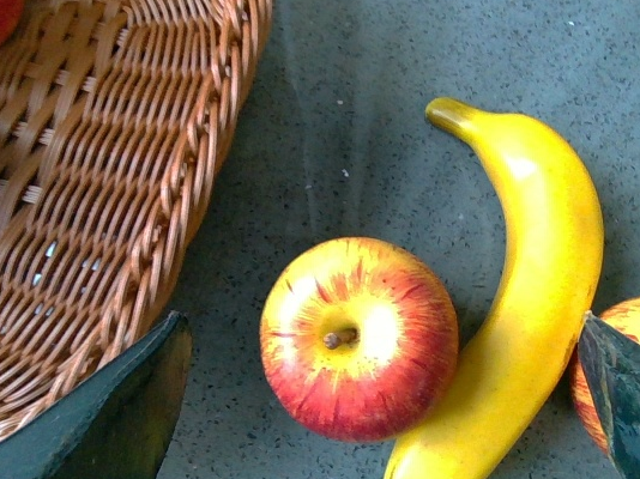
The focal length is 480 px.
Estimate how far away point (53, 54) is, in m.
0.247
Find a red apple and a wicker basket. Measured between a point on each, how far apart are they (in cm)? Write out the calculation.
Red apple: at (360, 320), depth ≈ 16.0 cm
Wicker basket: at (94, 125), depth ≈ 23.3 cm
Gap across the image ≈ 15.1 cm
Depth gap = 23.3 − 16.0 = 7.3 cm
Distance = √(gap across the image² + depth gap²) = √(15.1² + 7.3²) = 16.8 cm
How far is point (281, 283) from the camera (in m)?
0.170
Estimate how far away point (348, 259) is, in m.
0.163
